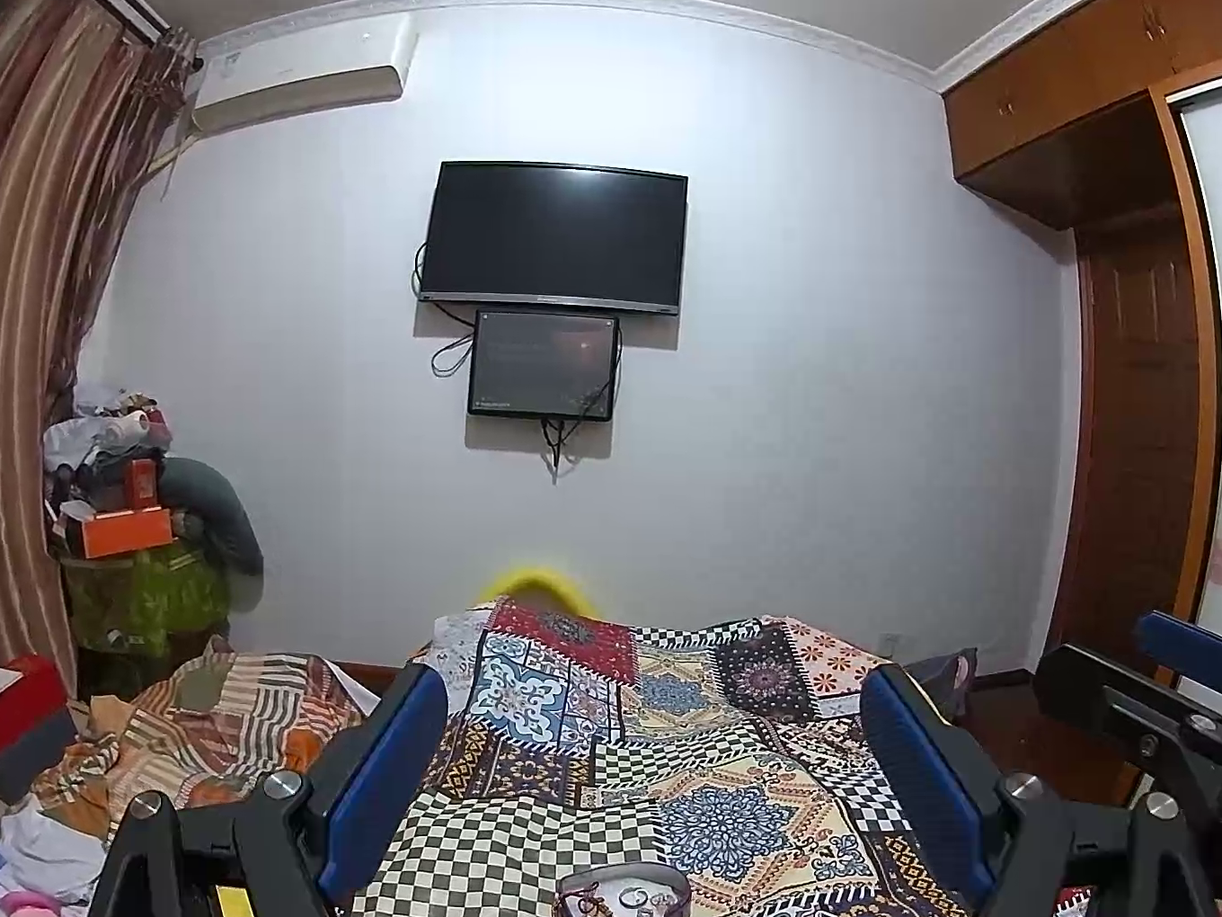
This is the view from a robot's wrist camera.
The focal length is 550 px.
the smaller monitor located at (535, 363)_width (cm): 40
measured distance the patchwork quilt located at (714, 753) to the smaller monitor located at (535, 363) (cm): 114
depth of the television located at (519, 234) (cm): 136
